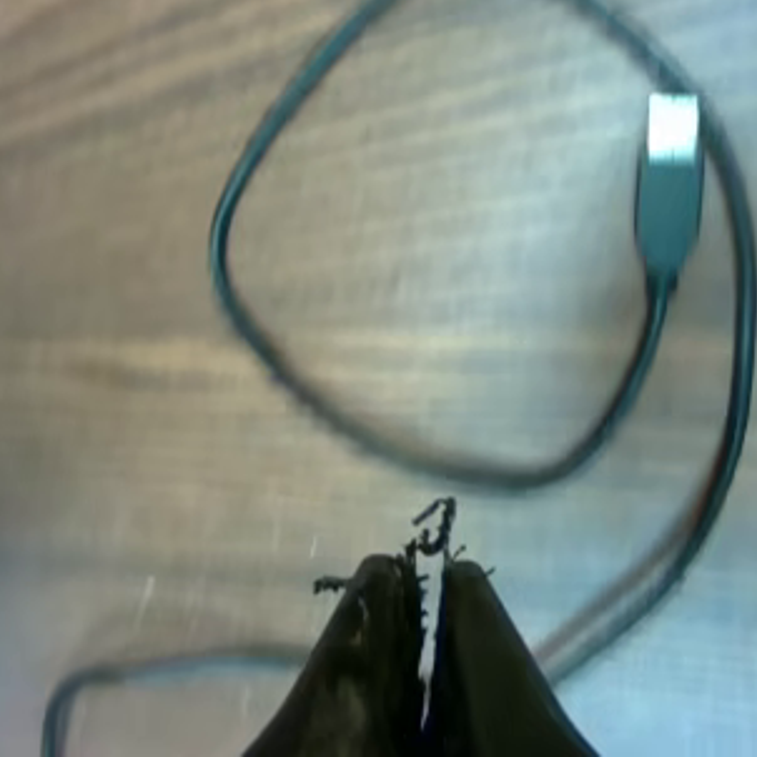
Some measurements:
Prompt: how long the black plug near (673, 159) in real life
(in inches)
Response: roughly 1.9 in

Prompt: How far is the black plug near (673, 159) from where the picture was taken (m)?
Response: roughly 0.209 m

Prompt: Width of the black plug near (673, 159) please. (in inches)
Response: roughly 0.6 in

